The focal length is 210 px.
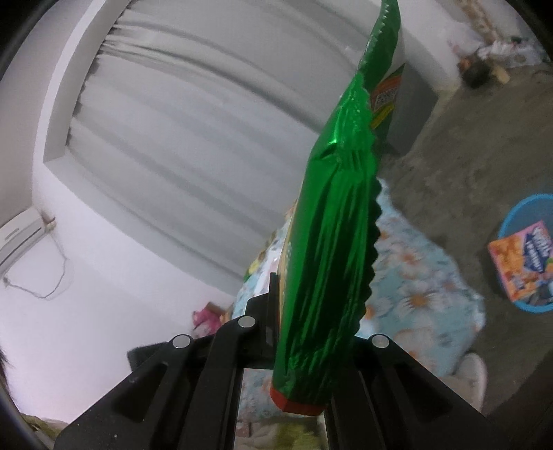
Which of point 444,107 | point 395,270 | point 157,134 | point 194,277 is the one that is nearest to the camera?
point 395,270

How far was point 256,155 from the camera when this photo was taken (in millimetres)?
1227

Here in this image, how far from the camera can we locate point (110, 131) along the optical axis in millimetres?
1066

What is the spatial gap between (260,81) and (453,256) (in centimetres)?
125.4

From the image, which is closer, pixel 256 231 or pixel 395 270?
pixel 395 270

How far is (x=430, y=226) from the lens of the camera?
2.199 feet

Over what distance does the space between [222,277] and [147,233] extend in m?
0.681

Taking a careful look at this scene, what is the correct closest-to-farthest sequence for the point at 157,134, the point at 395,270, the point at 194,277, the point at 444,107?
the point at 395,270
the point at 444,107
the point at 157,134
the point at 194,277

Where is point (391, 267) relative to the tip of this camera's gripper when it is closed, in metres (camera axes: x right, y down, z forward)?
(0.134, 0.012, 0.102)

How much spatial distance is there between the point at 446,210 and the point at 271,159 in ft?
3.221

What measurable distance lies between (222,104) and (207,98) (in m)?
0.105

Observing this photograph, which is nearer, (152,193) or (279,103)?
(279,103)

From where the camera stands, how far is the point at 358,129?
47 mm

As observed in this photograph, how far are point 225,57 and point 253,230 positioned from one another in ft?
3.830

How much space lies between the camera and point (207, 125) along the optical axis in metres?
1.132

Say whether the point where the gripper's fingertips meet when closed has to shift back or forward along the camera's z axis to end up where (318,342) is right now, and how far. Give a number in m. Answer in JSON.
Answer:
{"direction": "back", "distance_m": 0.081}

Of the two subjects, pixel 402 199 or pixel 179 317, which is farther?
pixel 179 317

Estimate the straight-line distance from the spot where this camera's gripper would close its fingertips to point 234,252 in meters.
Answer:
1.498

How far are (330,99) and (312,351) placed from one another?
4.623 feet

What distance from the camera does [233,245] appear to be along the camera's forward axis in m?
1.548

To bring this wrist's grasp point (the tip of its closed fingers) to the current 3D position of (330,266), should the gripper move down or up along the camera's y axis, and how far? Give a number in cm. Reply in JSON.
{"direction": "up", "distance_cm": 2.8}

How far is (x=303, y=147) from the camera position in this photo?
1.186m

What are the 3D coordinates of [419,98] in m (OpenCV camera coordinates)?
(0.796, -0.739, 0.858)

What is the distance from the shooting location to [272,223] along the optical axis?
1453 millimetres

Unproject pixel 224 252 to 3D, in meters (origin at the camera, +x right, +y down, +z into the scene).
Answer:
(-0.428, 0.182, 1.579)

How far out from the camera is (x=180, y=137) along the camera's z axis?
1.164 metres

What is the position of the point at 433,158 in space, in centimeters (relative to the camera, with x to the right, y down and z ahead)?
(72.9, -33.1, 78.5)
